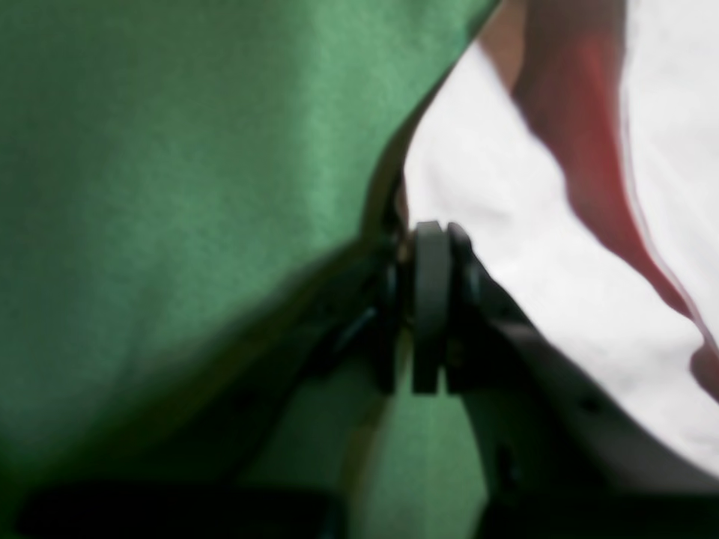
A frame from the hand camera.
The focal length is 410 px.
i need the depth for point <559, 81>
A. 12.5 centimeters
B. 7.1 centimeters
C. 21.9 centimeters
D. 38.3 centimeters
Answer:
A.
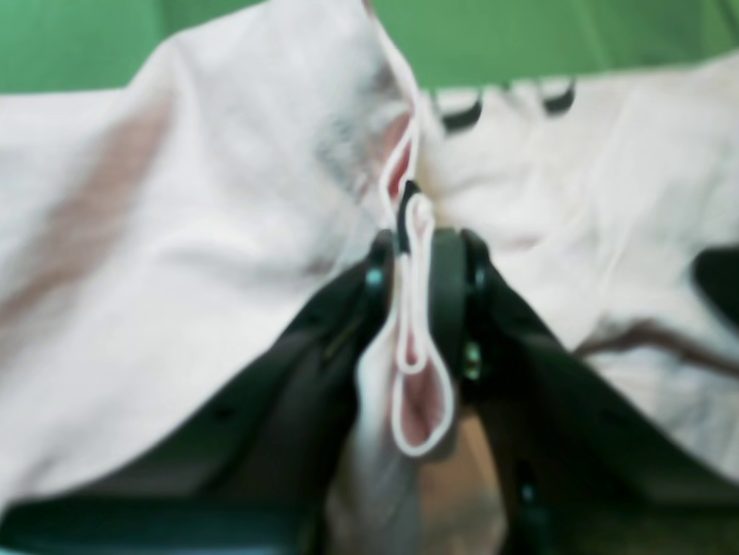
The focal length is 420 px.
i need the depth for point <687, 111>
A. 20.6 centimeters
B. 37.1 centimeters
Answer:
A.
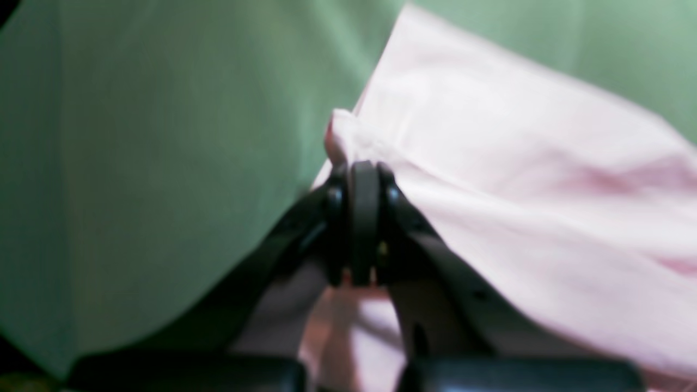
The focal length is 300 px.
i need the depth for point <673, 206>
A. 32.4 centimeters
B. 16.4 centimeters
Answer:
B.
